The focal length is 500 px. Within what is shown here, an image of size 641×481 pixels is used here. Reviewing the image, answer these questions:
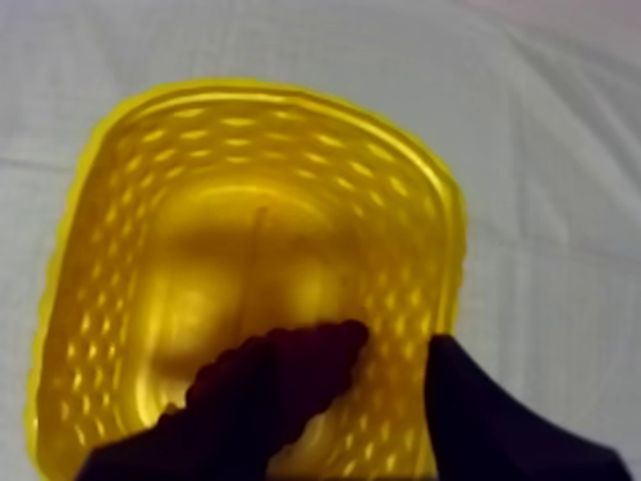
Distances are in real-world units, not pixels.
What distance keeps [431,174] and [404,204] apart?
0.103ft

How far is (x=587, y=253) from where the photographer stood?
1.133 feet

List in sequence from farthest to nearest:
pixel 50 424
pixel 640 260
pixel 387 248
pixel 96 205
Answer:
pixel 640 260 → pixel 387 248 → pixel 96 205 → pixel 50 424

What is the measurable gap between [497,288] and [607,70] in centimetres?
24.3

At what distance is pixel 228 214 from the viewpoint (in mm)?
304

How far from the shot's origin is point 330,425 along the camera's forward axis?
0.913ft

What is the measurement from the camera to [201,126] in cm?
24.1

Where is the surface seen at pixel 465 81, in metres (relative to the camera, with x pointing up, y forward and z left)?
(0.122, 0.354, -0.108)

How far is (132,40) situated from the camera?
320 mm

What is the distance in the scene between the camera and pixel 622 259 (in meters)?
0.351

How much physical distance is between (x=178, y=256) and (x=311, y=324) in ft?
0.298

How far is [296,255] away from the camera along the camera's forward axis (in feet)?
1.007

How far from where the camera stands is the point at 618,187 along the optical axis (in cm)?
36.3

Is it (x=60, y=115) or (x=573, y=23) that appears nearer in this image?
(x=60, y=115)

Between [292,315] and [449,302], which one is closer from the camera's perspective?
[449,302]

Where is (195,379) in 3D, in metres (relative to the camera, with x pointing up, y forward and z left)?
(-0.082, 0.281, 0.076)

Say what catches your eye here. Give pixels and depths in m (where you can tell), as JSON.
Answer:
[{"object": "grapes", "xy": [292, 365]}, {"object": "basket", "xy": [250, 192], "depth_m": 0.308}]

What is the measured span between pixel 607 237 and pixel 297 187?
0.249 m
